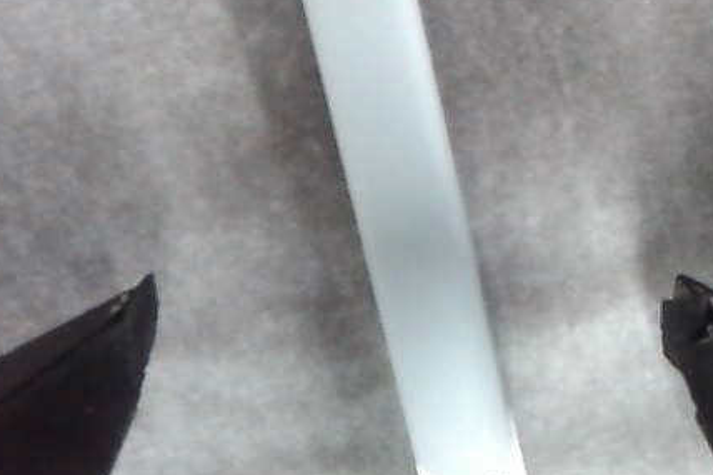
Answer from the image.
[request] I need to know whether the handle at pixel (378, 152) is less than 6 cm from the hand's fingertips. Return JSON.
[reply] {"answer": true}
